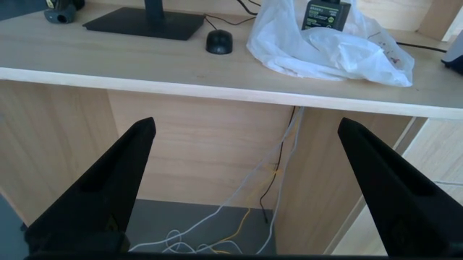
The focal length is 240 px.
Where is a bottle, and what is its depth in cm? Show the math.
Pixel: (327, 13)
Endpoints: (305, 14), (347, 15)
Size in the image = √((347 - 305)² + (15 - 14)²) = 42 px
Physical size ≈ 6.7 cm
Depth = focal length × physical size / size in the image = 240 × 6.7 / 42 = 38.3 cm
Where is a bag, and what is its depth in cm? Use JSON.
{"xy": [325, 53], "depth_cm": 32.9}
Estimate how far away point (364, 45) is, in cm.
30.4
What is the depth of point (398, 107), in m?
0.341
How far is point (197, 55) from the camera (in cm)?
41.9
